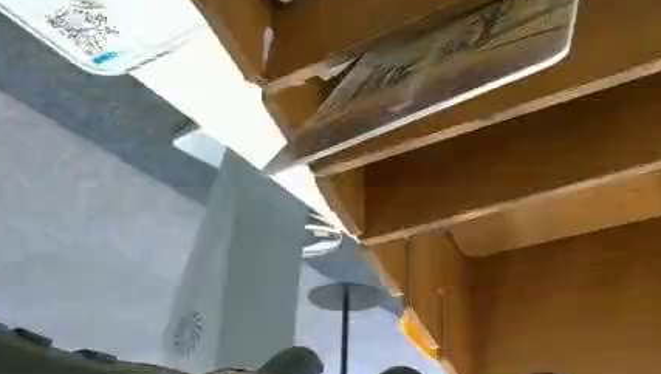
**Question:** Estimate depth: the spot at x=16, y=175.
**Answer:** 179.1 cm.

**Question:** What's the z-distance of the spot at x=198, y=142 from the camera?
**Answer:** 160.5 cm.

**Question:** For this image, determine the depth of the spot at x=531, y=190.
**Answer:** 16.3 cm.

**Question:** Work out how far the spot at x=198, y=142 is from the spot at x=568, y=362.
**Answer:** 145.7 cm.

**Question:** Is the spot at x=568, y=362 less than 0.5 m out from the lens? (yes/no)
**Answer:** Yes.

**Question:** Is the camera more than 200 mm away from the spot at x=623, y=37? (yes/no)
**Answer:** No.

